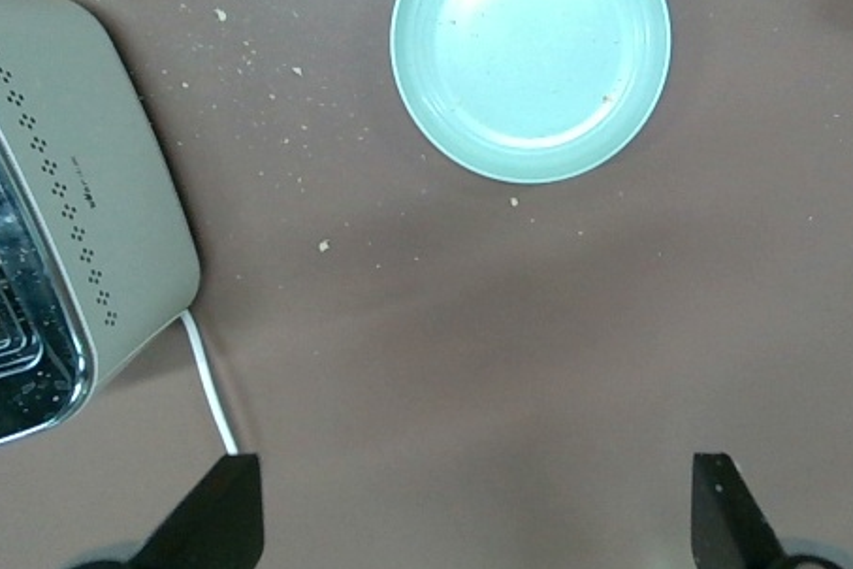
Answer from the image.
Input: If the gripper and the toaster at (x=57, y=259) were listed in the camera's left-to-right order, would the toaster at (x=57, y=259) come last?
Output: No
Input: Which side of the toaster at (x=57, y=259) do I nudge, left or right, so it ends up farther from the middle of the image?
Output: Right
